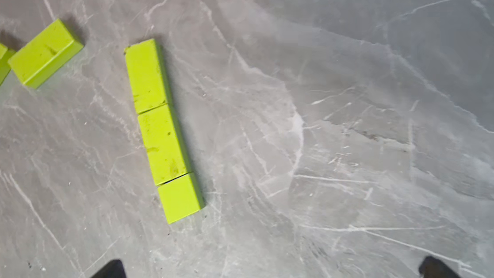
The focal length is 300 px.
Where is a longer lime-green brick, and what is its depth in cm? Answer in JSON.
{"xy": [158, 126], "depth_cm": 26.3}
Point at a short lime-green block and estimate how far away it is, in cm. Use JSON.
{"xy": [55, 45], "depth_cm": 28.3}
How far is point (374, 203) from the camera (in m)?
0.255
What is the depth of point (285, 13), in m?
0.291
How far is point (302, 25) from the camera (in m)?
0.288
